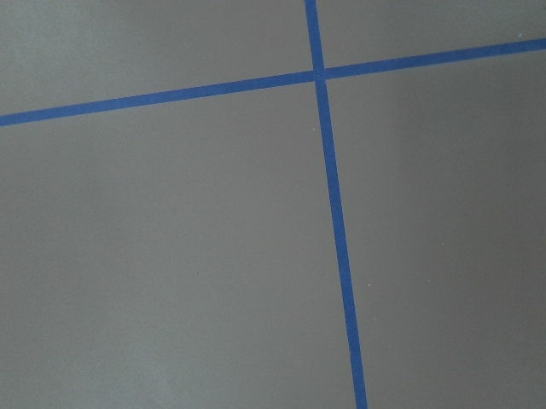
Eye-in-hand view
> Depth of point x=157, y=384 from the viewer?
approx. 376 millimeters
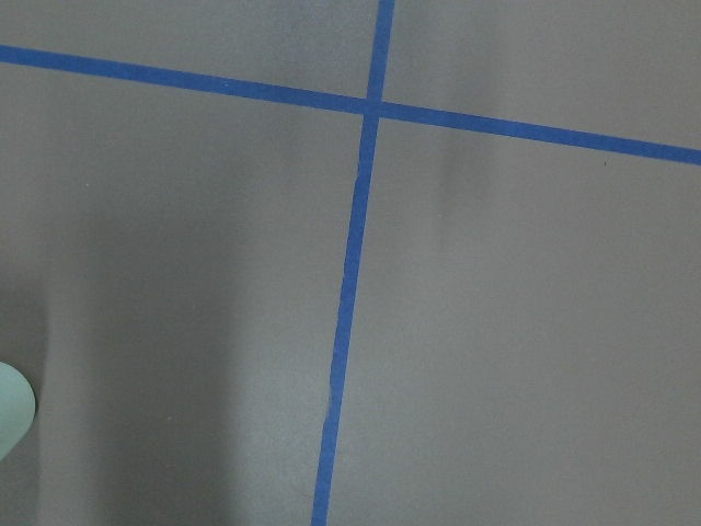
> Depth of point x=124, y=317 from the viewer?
approx. 320 millimeters
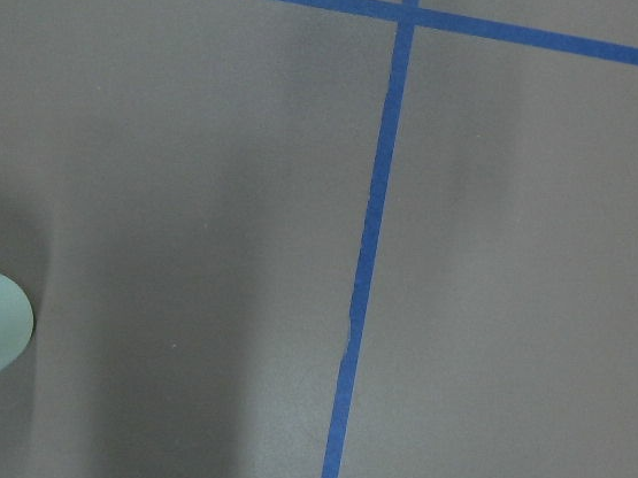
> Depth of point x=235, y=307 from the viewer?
approx. 317 millimeters
